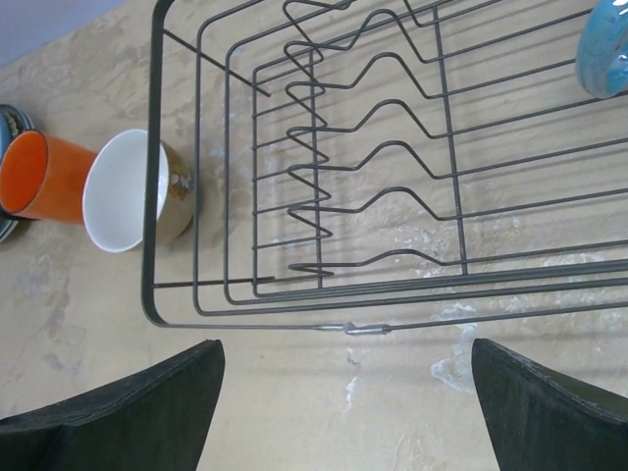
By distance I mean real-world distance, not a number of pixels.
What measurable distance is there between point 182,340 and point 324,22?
12.90 inches

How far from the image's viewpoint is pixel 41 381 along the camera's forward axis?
52.2 centimetres

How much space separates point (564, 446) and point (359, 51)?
35.0cm

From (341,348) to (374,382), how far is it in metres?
0.036

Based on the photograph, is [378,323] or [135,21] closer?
[378,323]

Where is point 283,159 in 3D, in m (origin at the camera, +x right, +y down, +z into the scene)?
(-0.027, -0.069, 0.391)

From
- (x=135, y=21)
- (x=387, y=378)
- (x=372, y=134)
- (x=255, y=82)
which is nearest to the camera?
(x=387, y=378)

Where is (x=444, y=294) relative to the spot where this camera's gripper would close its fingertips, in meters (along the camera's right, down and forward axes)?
(0.083, 0.005, 0.153)

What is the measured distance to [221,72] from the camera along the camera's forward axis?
0.452 meters

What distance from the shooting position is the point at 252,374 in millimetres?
372

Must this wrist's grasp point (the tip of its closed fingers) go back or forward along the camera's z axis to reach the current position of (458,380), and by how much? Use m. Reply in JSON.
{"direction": "forward", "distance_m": 0.139}

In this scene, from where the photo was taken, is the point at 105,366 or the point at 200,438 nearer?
the point at 200,438

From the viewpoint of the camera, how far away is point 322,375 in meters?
0.338

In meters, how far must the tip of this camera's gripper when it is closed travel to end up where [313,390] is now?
0.213

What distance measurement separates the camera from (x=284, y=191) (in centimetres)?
38.5

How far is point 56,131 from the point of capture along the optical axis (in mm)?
594

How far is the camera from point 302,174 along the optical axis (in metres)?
0.378

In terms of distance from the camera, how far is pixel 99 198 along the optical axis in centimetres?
43.6

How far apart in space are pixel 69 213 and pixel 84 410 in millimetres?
442

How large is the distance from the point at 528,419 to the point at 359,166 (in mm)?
271

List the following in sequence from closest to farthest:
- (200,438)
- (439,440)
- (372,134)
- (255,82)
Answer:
(200,438), (439,440), (372,134), (255,82)

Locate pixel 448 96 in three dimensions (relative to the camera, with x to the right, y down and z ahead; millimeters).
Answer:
(103, -106, 317)

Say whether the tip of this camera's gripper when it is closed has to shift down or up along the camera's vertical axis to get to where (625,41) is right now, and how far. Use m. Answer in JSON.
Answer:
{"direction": "up", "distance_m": 0.133}

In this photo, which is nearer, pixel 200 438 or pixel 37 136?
pixel 200 438

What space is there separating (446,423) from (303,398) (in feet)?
0.381

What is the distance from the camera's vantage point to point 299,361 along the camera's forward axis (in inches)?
13.79

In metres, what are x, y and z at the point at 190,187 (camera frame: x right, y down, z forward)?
(-0.115, -0.045, 0.412)
